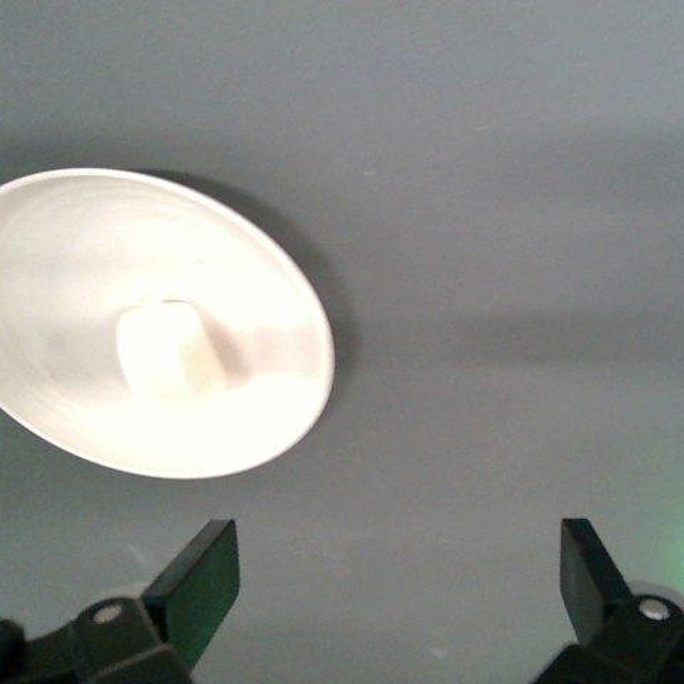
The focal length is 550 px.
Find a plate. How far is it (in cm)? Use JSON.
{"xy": [52, 272], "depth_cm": 29.6}
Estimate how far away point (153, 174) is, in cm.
27.3
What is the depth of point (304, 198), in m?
0.283
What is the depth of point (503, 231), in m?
0.298
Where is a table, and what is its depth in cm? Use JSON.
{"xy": [607, 215], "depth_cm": 29.6}
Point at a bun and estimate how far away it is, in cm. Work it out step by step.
Location: (168, 354)
Edges: (145, 304), (189, 408)
Size in pixels = sqrt((189 - 145)**2 + (408 - 304)**2) = 113 px
Physical size ~ 6.1 cm
Depth = focal length * physical size / size in pixels = 550 * 6.1 / 113 = 29.7 cm
